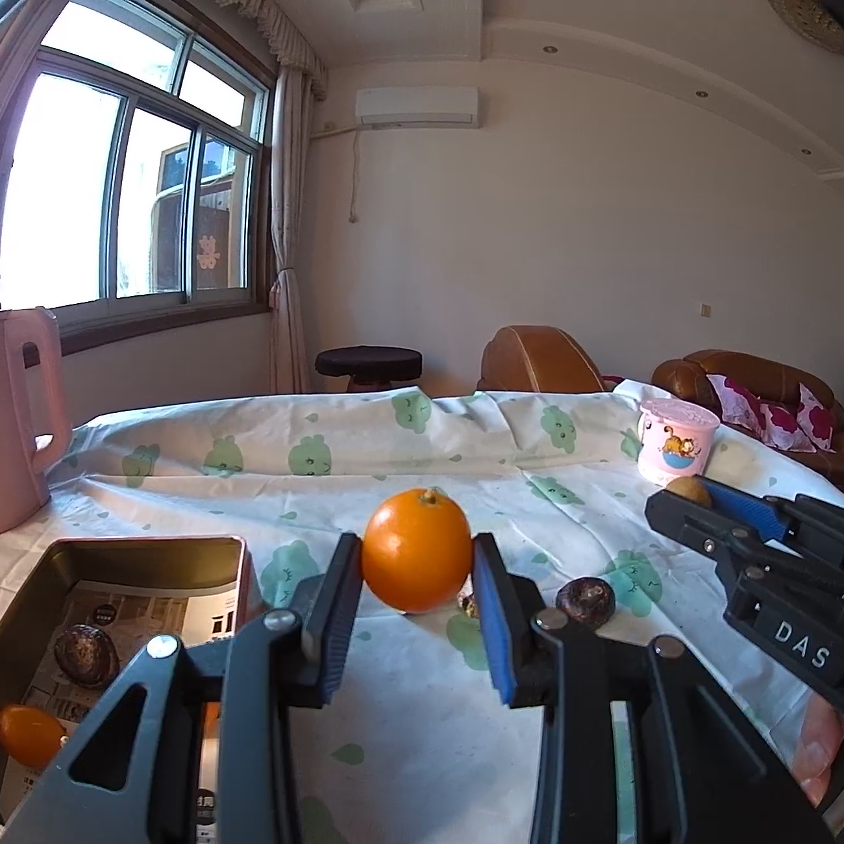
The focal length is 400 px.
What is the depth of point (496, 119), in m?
1.88
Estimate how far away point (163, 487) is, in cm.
32.4
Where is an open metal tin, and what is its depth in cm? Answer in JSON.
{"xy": [123, 552], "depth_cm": 19.5}
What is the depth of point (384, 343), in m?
2.50
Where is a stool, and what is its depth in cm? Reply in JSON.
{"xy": [369, 363], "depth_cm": 200.9}
